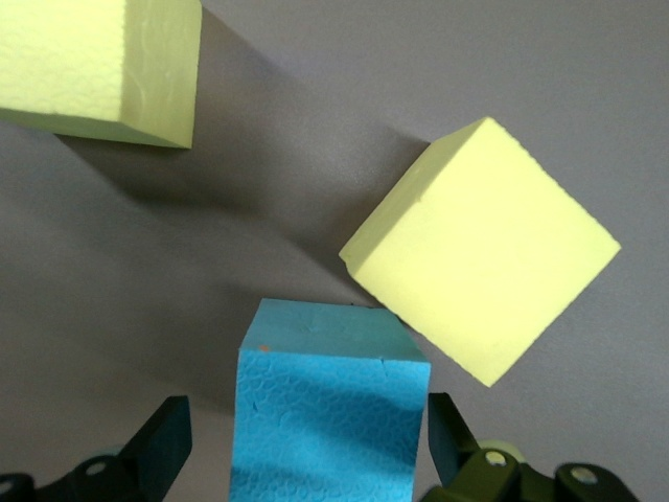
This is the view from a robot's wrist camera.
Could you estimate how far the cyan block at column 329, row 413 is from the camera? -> Approximately 4.7 inches.
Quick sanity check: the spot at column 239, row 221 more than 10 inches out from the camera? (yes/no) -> No.
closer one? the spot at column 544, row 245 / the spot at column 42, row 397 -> The spot at column 544, row 245.
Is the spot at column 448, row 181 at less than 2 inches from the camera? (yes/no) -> No.
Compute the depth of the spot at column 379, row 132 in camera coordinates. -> Approximately 6.8 inches.
